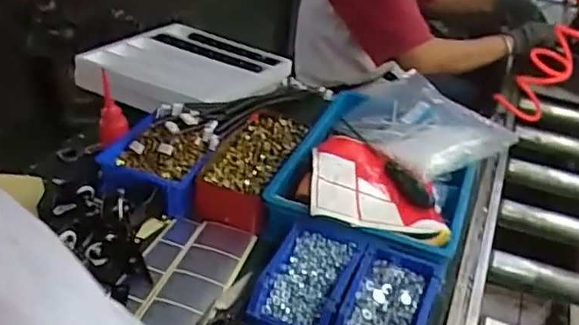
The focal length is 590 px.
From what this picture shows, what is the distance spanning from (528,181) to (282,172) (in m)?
0.52

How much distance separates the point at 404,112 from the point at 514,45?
1.111 feet

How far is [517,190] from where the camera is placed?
115.3 cm

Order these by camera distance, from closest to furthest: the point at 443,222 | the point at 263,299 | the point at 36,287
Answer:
the point at 36,287
the point at 263,299
the point at 443,222

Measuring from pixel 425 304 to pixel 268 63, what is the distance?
0.62 metres

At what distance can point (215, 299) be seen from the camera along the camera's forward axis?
785 millimetres

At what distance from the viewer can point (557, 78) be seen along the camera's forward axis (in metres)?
1.03

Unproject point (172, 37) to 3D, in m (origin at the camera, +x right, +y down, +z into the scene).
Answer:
(-0.251, -0.268, 1.291)

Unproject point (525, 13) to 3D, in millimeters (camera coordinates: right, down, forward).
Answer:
(577, -365, 1415)

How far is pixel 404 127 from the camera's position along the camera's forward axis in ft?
3.26

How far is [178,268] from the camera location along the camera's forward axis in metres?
0.83

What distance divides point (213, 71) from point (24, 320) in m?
0.98

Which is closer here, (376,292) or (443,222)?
(376,292)

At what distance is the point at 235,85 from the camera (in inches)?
45.91

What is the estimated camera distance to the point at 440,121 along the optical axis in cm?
98.5

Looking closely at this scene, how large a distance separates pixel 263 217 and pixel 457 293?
0.30m

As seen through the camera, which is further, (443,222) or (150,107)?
(150,107)

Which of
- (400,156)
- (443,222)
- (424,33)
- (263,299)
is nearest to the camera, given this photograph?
(263,299)

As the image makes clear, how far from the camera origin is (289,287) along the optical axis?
2.495ft

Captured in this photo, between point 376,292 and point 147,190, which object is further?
point 147,190

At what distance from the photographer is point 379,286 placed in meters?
0.76

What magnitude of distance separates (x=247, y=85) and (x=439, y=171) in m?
0.43

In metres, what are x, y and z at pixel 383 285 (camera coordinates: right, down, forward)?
(0.121, 0.160, 0.757)
